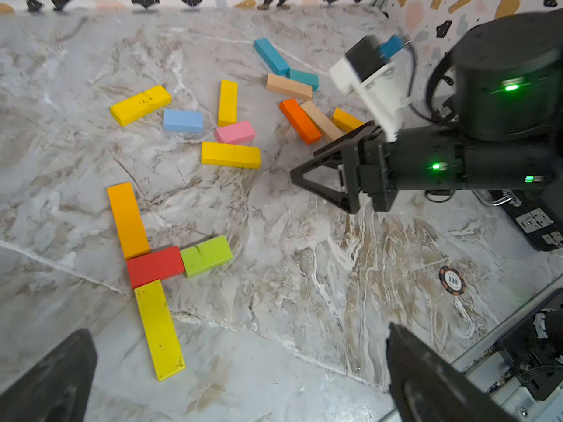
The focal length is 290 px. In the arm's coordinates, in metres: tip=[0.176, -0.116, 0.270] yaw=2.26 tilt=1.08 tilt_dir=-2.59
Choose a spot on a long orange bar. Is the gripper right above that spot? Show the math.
Long orange bar: at (127, 220)
Where the gripper would land: (179, 375)
Offset right in the image ≈ -0.079 m
Offset up in the image ≈ 0.147 m
Image right, in the arm's axes = (cos(yaw), sin(yaw)) = (cos(2.26), sin(2.26)) = (-0.636, 0.772)
Image up, in the arm's axes = (-sin(yaw), cos(yaw)) = (-0.772, -0.636)
Move = offset right · image right + offset up · image up = -0.079 · (-0.636, 0.772) + 0.147 · (-0.772, -0.636) = (-0.063, -0.154) m
New position = tip + move = (0.176, -0.116) + (-0.063, -0.154) = (0.113, -0.270) m
Distance to move = √((-0.063)² + (-0.154)²) = 0.166 m
Lined up (within 0.02 m)? 0.166 ≥ 0.02, so no
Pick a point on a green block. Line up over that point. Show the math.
Green block: at (206, 255)
Where the gripper would land: (179, 375)
Offset right in the image ≈ 0.019 m
Offset up in the image ≈ 0.115 m
Image right, in the arm's axes = (cos(yaw), sin(yaw)) = (cos(2.26), sin(2.26)) = (-0.636, 0.772)
Image up, in the arm's axes = (-sin(yaw), cos(yaw)) = (-0.772, -0.636)
Move = offset right · image right + offset up · image up = 0.019 · (-0.636, 0.772) + 0.115 · (-0.772, -0.636) = (-0.101, -0.058) m
New position = tip + move = (0.176, -0.116) + (-0.101, -0.058) = (0.075, -0.174) m
Distance to move = √((-0.101)² + (-0.058)²) = 0.116 m
Already lined up (within 0.02 m)? 0.116 ≥ 0.02, so no
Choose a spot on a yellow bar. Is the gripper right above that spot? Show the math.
Yellow bar: at (160, 330)
Where the gripper would land: (179, 375)
Offset right in the image ≈ -0.025 m
Offset up in the image ≈ 0.036 m
Image right, in the arm's axes = (cos(yaw), sin(yaw)) = (cos(2.26), sin(2.26)) = (-0.636, 0.772)
Image up, in the arm's axes = (-sin(yaw), cos(yaw)) = (-0.772, -0.636)
Move = offset right · image right + offset up · image up = -0.025 · (-0.636, 0.772) + 0.036 · (-0.772, -0.636) = (-0.012, -0.042) m
New position = tip + move = (0.176, -0.116) + (-0.012, -0.042) = (0.164, -0.158) m
Distance to move = √((-0.012)² + (-0.042)²) = 0.044 m
Lined up (within 0.02 m)? 0.044 ≥ 0.02, so no
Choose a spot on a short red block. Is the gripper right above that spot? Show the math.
Short red block: at (154, 265)
Where the gripper would land: (179, 375)
Offset right in the image ≈ -0.041 m
Offset up in the image ≈ 0.098 m
Image right, in the arm's axes = (cos(yaw), sin(yaw)) = (cos(2.26), sin(2.26)) = (-0.636, 0.772)
Image up, in the arm's axes = (-sin(yaw), cos(yaw)) = (-0.772, -0.636)
Move = offset right · image right + offset up · image up = -0.041 · (-0.636, 0.772) + 0.098 · (-0.772, -0.636) = (-0.050, -0.094) m
New position = tip + move = (0.176, -0.116) + (-0.050, -0.094) = (0.126, -0.210) m
Distance to move = √((-0.050)² + (-0.094)²) = 0.106 m
Lined up (within 0.02 m)? 0.106 ≥ 0.02, so no
